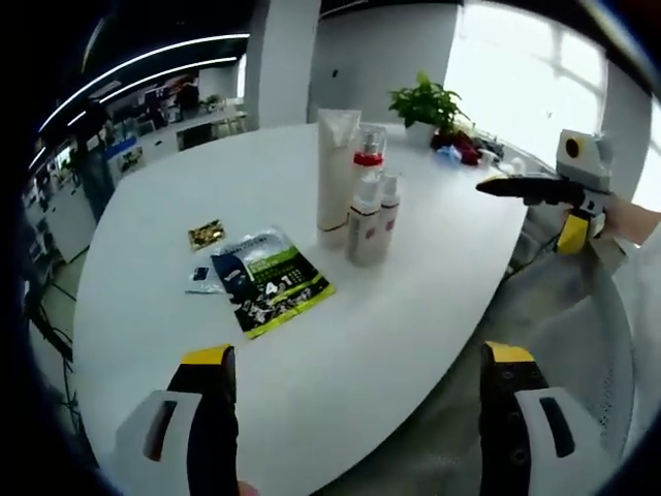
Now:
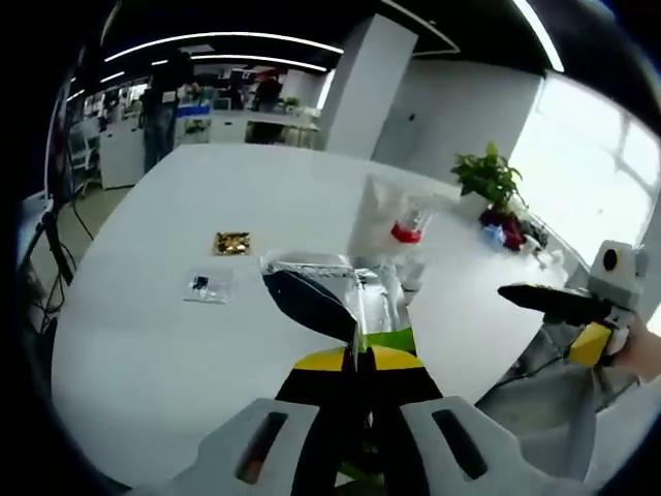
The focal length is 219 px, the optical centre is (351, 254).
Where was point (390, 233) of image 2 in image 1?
[354, 161]
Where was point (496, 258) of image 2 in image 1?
[459, 175]
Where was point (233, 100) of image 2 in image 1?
[156, 120]
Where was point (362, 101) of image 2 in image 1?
[281, 74]
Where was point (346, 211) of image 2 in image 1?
[302, 170]
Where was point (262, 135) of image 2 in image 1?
[194, 140]
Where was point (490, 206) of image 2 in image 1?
[436, 131]
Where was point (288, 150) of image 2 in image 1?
[225, 140]
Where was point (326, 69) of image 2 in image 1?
[237, 57]
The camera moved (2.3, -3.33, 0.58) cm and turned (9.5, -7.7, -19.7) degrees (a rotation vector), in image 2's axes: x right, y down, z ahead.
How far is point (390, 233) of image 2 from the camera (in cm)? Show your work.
Match in image 1: (354, 161)
Lens distortion: too large to triangulate
Depth ≈ 26.0 cm
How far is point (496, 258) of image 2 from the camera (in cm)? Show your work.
Match in image 1: (459, 175)
Lens distortion: too large to triangulate
Depth ≈ 65.5 cm
